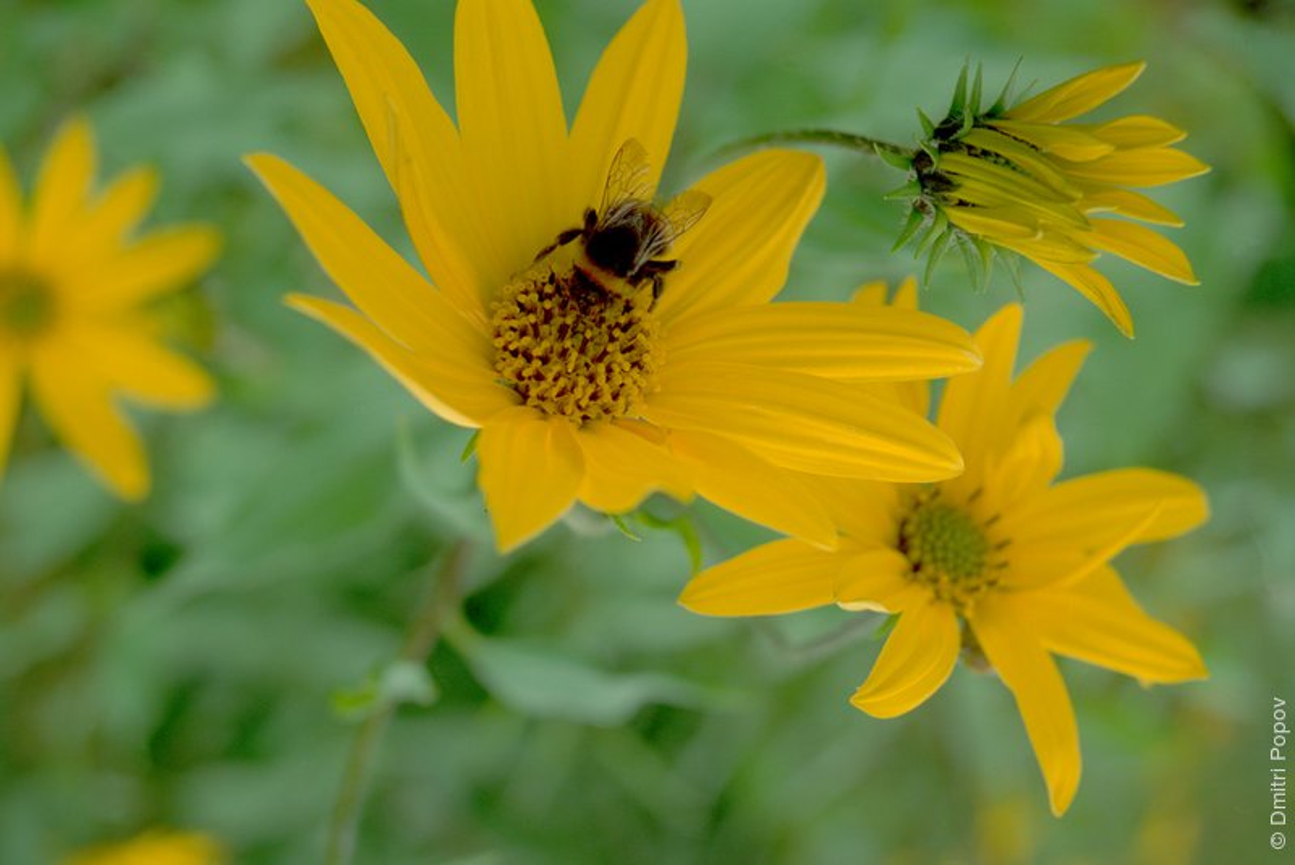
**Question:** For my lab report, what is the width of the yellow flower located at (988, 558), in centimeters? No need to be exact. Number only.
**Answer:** 6

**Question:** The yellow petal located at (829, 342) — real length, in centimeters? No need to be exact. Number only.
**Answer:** 3

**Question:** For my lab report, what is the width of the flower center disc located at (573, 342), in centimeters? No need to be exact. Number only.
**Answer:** 2

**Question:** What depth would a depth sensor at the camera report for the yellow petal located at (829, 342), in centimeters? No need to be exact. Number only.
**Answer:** 19

